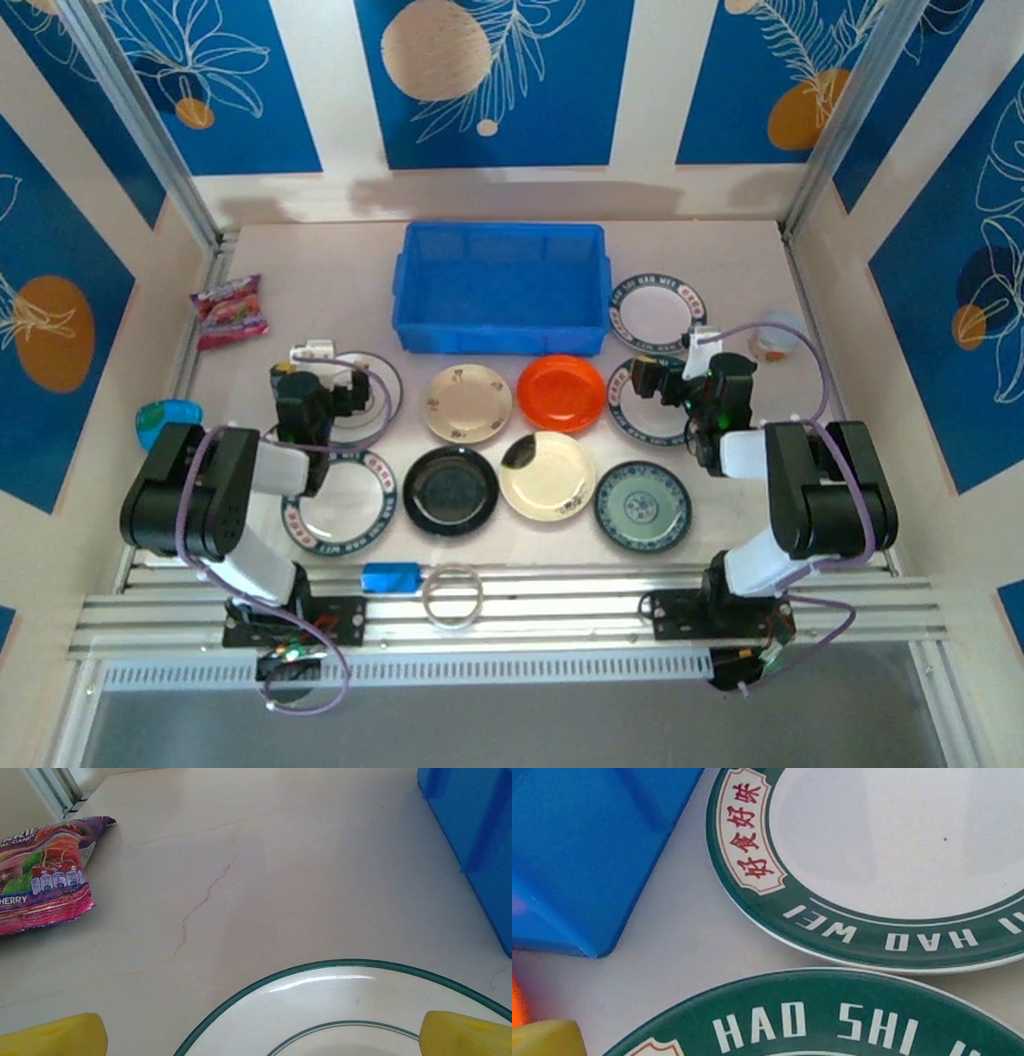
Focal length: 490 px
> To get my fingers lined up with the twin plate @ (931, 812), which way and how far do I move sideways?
47 mm to the right
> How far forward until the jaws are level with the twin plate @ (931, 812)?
132 mm
